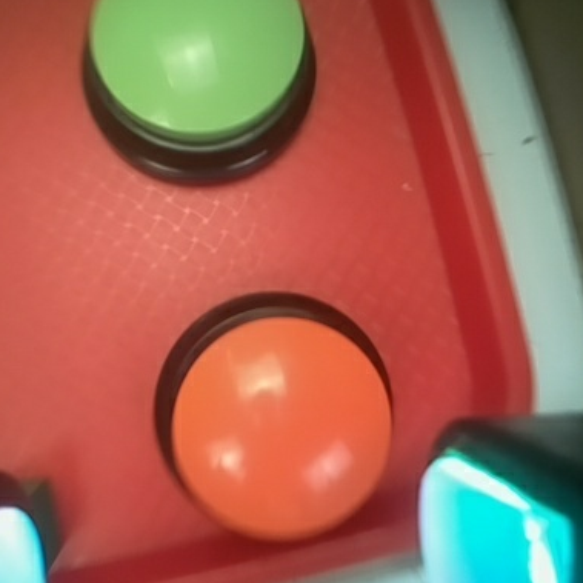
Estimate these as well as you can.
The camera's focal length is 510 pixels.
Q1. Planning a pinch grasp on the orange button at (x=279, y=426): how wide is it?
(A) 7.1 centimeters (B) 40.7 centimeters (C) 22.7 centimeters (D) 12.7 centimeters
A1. A

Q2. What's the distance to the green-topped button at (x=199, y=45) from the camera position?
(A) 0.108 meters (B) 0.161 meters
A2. B

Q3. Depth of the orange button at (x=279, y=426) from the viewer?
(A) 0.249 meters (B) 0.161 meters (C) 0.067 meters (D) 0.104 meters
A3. B

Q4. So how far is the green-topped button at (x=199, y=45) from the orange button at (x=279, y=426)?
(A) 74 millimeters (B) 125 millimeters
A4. B

